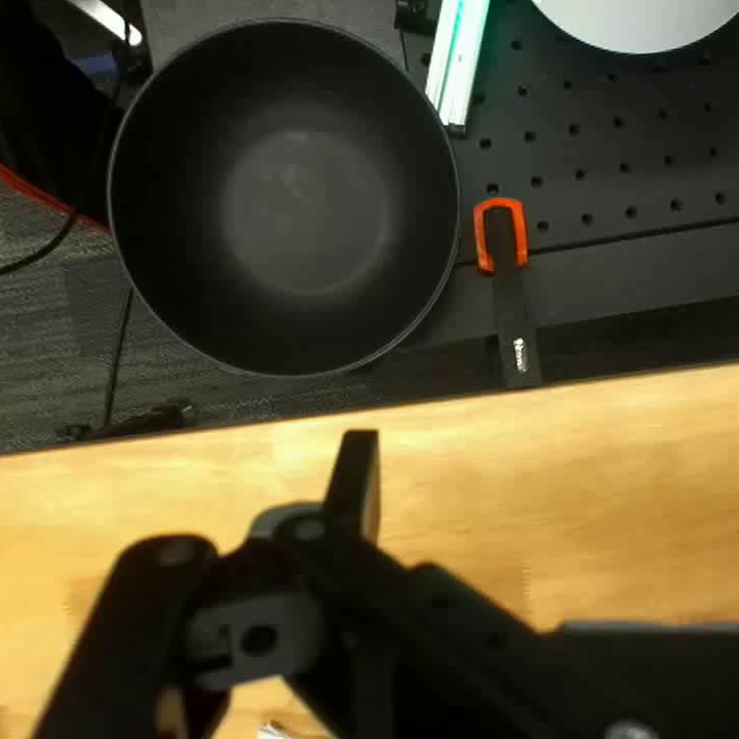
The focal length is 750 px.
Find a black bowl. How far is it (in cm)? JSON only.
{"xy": [287, 195], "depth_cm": 50.4}
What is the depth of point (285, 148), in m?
0.500
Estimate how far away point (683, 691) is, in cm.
8.5
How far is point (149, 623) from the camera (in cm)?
9.3
